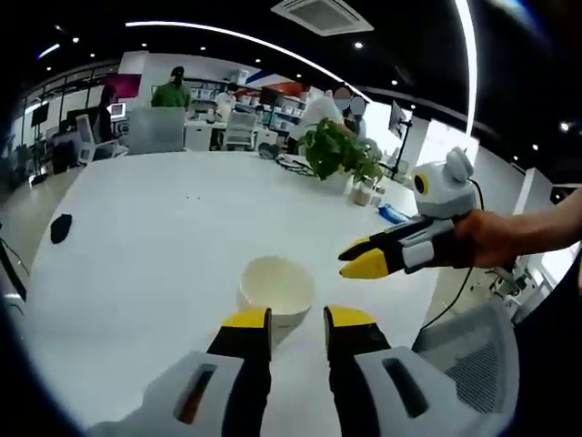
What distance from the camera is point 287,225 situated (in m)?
0.504

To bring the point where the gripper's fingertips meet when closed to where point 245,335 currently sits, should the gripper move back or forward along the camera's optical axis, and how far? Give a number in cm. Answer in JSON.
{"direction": "back", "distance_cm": 5.1}

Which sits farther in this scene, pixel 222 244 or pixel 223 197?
pixel 223 197

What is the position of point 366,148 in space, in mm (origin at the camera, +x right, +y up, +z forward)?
(293, 285, 729)

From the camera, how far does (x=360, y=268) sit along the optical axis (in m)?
0.183

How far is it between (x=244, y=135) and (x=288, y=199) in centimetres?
254.6

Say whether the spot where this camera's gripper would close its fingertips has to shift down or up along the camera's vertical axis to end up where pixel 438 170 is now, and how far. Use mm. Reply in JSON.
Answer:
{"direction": "up", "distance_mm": 102}

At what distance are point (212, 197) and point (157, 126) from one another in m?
1.077

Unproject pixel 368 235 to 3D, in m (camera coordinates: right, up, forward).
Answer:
(0.228, -0.056, 0.569)

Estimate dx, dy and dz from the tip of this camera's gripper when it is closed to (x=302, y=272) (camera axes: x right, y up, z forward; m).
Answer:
(0.009, -0.008, 0.072)

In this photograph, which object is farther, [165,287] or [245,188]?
[245,188]

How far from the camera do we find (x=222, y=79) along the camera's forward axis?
358.6cm

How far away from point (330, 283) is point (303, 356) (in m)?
0.164

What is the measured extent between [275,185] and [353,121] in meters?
1.909

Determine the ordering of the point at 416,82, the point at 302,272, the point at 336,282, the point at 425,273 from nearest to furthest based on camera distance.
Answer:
the point at 302,272 → the point at 336,282 → the point at 425,273 → the point at 416,82

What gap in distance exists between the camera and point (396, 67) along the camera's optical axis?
267.8 centimetres

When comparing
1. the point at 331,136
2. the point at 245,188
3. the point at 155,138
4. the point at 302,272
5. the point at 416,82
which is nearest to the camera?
the point at 302,272

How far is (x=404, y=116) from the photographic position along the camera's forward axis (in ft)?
5.818

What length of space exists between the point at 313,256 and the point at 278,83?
5.893 meters

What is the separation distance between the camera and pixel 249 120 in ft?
8.828

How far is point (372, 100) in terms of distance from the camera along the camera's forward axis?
484.4cm

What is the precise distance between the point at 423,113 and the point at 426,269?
582.8 cm

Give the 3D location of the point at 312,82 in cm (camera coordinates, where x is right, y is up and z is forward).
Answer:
(52.6, 430.9, 503.1)

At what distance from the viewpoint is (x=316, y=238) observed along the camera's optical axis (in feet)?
1.575

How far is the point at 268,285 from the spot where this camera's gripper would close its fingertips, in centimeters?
5.7

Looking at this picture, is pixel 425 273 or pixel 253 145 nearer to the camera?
pixel 425 273

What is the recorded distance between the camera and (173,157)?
0.786 metres
